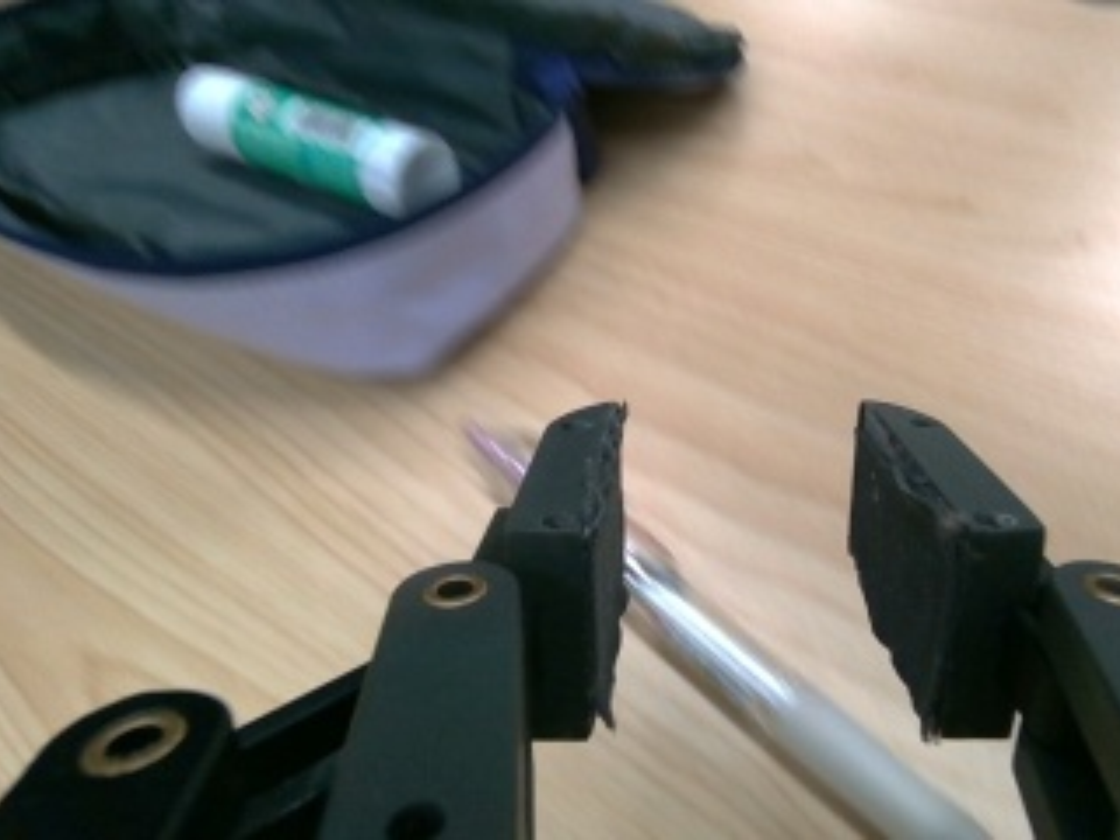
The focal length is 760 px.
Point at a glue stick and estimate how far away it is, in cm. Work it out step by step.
Location: (376, 162)
Endpoints: (302, 185), (328, 101)
Apparent size = √((328 − 302)² + (185 − 101)²) = 88 px
Actual size ≈ 2.6 cm
Distance = focal length × actual size ÷ apparent size = 760 × 2.6 ÷ 88 = 22.5 cm
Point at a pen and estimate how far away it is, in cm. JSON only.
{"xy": [785, 712], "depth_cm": 14.2}
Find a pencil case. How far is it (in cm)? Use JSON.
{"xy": [341, 288], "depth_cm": 16.9}
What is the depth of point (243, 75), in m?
0.288
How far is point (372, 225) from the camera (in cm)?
16.5
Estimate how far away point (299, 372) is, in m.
0.204
